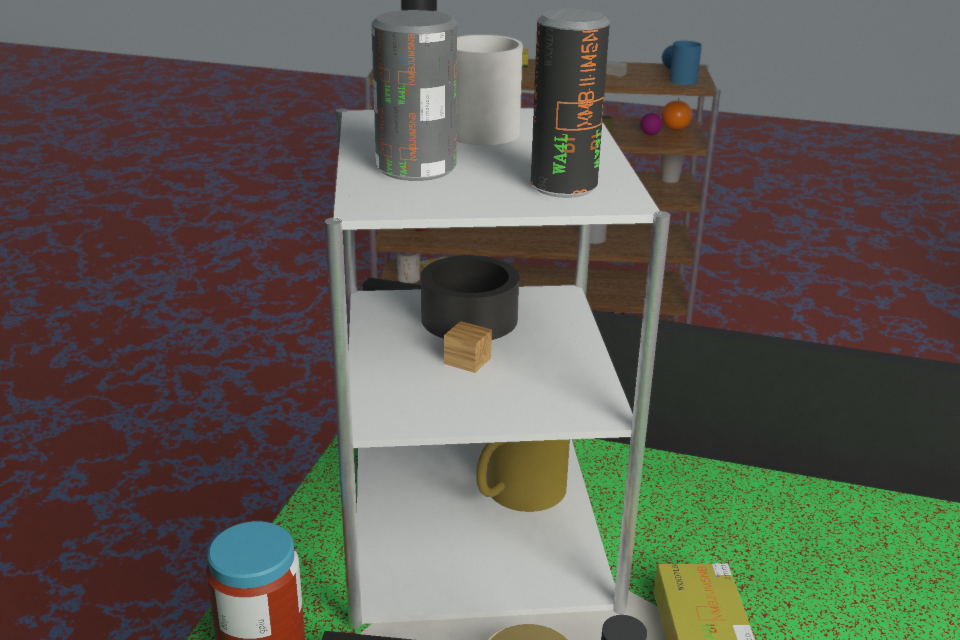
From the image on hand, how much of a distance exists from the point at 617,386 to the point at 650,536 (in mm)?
212

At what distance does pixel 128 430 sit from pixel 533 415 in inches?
75.24

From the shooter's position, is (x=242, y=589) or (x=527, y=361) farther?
(x=527, y=361)

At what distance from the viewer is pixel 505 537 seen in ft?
3.416

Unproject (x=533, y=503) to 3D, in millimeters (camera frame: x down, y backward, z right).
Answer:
(190, -1073, 55)

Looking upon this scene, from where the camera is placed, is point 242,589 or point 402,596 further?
point 402,596

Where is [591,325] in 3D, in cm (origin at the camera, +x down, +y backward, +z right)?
(0.5, -103.0, 11.1)

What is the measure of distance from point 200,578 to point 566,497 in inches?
48.84

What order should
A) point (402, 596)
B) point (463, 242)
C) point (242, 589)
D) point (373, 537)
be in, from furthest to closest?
point (463, 242) > point (373, 537) > point (402, 596) > point (242, 589)

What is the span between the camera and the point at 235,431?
255.9 centimetres

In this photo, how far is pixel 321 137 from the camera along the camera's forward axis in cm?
456.9

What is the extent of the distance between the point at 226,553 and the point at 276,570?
47 millimetres

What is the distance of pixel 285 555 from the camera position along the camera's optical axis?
85.7cm

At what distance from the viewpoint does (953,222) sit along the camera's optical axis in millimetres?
3823

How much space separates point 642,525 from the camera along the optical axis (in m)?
1.073

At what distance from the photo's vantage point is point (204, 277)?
10.880ft

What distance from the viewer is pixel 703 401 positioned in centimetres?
119.0

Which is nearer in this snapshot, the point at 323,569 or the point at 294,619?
the point at 294,619

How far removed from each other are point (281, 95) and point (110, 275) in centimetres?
206.6

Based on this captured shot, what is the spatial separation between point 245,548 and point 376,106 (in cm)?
37.9

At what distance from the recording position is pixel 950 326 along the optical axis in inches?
122.23

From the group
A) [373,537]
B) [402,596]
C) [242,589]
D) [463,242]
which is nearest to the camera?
[242,589]

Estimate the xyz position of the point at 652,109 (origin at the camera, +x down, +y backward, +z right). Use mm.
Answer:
(-1019, -5024, 835)
